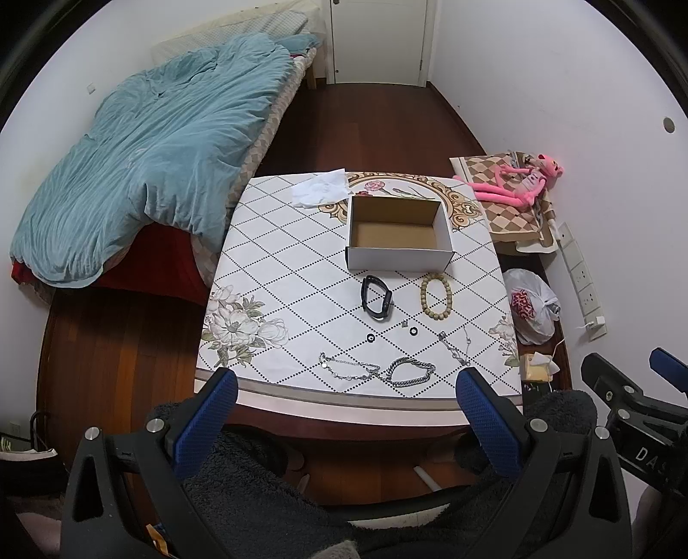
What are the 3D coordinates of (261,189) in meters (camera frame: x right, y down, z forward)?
(-0.206, -0.250, 0.586)

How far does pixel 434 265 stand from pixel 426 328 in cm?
11.3

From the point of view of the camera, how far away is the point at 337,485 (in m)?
0.65

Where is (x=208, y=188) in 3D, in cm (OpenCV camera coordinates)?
(-28.6, -21.5, 46.8)

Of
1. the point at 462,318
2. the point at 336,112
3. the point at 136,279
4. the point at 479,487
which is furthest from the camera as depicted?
the point at 336,112

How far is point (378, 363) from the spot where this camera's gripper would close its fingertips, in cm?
28.8

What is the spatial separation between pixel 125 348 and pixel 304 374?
3.330 ft

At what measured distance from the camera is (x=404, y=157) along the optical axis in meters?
1.33

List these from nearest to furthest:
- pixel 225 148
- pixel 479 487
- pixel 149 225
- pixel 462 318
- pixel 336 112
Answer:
pixel 479 487
pixel 462 318
pixel 149 225
pixel 225 148
pixel 336 112

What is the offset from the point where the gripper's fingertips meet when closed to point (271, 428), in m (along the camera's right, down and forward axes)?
(-0.115, 0.176, 0.228)

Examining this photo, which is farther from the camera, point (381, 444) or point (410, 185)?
point (381, 444)

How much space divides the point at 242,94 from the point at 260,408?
910 mm

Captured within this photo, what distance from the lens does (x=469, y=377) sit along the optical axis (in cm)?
9.7

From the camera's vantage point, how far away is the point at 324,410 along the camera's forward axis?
14.66 inches

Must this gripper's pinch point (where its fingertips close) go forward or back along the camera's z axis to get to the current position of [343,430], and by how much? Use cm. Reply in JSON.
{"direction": "forward", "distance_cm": 23.0}

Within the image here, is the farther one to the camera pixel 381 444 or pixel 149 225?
pixel 381 444

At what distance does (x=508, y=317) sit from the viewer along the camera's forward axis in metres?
0.43

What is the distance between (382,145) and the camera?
138.4cm

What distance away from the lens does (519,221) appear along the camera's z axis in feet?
2.69

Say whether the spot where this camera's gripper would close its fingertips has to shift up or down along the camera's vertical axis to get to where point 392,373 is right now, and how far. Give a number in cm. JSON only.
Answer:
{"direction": "down", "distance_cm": 9.2}

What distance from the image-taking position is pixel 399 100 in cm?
171.7

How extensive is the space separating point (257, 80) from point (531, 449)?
115.1cm

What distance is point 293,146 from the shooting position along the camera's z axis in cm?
139.5

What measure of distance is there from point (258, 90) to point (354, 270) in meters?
0.76

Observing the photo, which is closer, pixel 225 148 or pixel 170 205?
pixel 170 205

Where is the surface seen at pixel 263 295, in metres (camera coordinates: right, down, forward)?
(-0.148, 0.006, 0.459)

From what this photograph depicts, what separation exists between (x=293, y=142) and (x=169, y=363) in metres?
1.38
